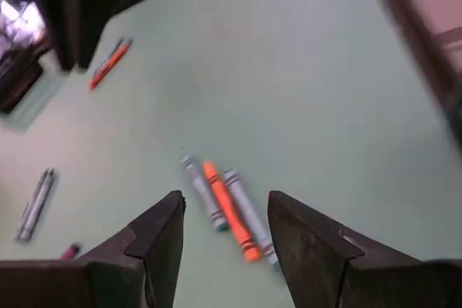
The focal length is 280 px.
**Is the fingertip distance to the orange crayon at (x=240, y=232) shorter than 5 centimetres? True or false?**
False

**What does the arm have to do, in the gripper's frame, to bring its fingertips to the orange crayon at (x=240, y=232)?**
Right by 1.7 centimetres, then down by 5.7 centimetres, then forward by 6.4 centimetres

